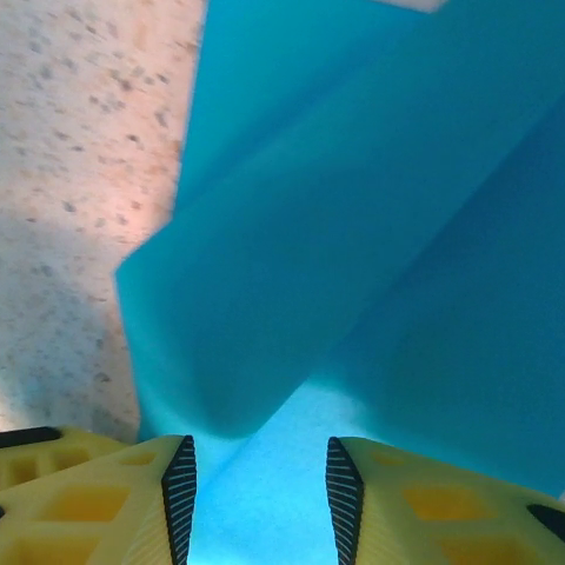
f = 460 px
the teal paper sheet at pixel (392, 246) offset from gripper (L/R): right by 2.2 cm
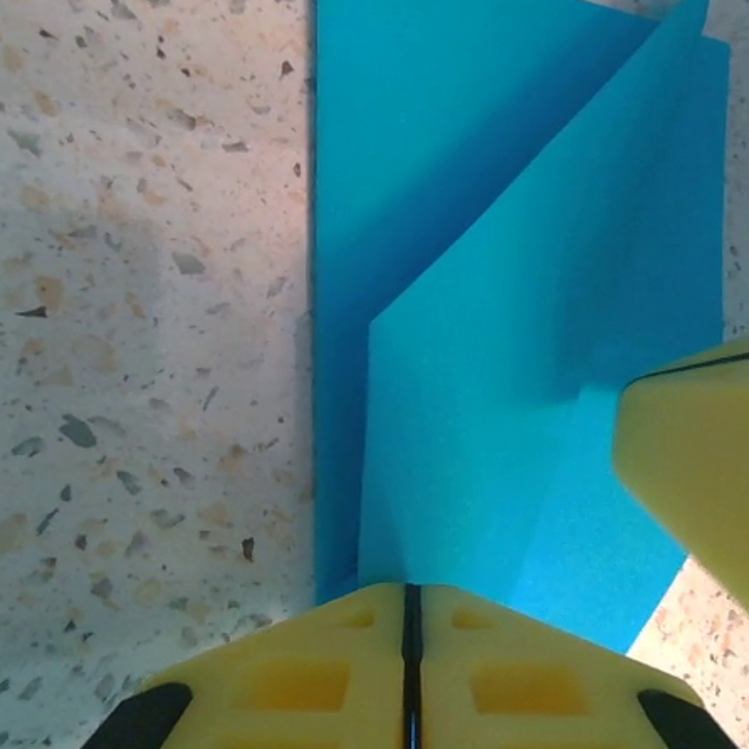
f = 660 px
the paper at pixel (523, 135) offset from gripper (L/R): right by 1.8 cm
